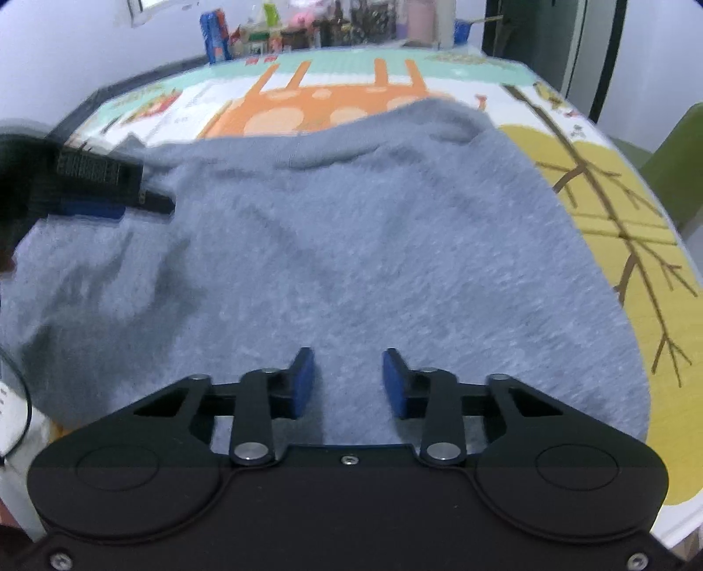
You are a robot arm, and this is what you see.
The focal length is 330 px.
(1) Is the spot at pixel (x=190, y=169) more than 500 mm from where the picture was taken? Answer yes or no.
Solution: no
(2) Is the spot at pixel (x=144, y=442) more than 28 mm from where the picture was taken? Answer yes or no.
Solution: yes
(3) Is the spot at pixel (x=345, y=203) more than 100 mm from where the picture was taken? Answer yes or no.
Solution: yes
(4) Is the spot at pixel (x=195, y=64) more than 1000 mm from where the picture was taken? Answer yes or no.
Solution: yes
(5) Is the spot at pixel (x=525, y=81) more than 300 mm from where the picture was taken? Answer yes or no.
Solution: yes
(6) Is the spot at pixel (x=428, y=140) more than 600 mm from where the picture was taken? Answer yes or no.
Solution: no
